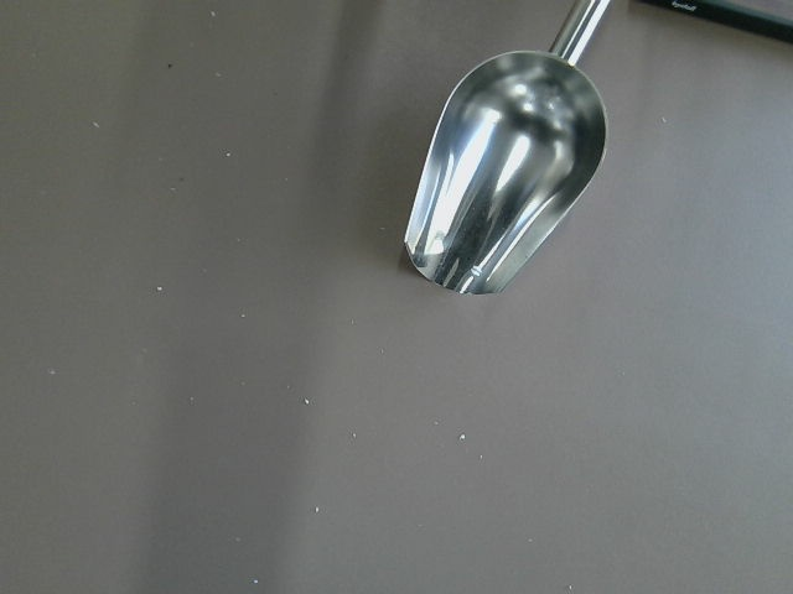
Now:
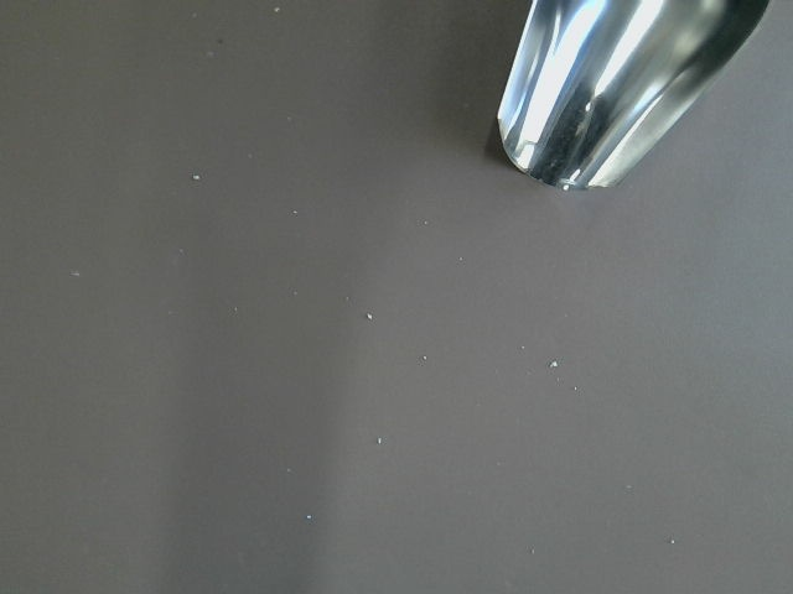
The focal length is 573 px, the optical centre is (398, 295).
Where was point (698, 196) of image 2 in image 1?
[569, 295]
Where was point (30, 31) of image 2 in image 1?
[20, 171]
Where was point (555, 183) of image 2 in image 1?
[455, 288]
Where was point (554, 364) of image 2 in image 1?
[462, 436]
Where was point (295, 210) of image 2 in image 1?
[243, 314]
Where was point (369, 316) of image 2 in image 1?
[306, 401]
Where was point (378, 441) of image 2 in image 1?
[315, 509]
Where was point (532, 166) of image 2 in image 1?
[436, 275]
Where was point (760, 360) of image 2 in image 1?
[629, 427]
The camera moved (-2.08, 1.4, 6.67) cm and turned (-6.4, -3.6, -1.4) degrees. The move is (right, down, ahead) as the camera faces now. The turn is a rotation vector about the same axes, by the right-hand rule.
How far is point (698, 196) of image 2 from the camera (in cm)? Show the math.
Same point in image 1: (569, 295)
Lens distortion: small
Without the rotation = (569, 295) rotated by (6.4, 3.6, 1.4) degrees = (611, 235)
Shift in x = 611 - 698 = -87 px
Pixels from centre = 611 - 398 = 213 px
Depth = (focal length * move right - pixels from centre * move ahead) / shift = (573 * (-2.08) - 213 * 6.67) / (-87) = (-1191.84 - 1420.71) / (-87) = -2612.55 / (-87) = 30.0 cm
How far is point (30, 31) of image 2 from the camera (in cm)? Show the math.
Same point in image 1: (20, 171)
Lens distortion: small
Without the rotation = (20, 171) rotated by (6.4, 3.6, 1.4) degrees = (63, 99)
Shift in y = 99 - 31 = 68 px
Pixels from centre = 99 - 295 = -196 px
Depth = (focal length * move down - pixels from centre * move ahead) / shift = (573 * 1.4 - (-196) * 6.67) / 68 = (802.2 - (-1307.32)) / 68 = 2109.52 / 68 = 31.0 cm
